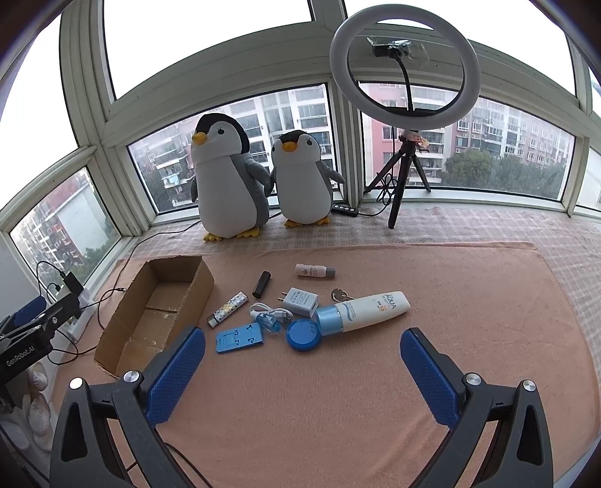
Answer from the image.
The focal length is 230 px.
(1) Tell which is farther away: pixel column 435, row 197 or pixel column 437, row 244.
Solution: Pixel column 435, row 197.
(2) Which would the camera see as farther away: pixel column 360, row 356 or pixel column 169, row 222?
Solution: Pixel column 169, row 222.
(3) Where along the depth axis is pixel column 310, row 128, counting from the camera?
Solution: 50.2 centimetres.
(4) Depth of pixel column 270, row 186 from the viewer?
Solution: 51.0 centimetres.
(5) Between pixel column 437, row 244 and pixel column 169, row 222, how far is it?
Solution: 78.0 centimetres.
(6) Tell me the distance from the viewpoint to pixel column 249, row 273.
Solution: 44.7 centimetres.
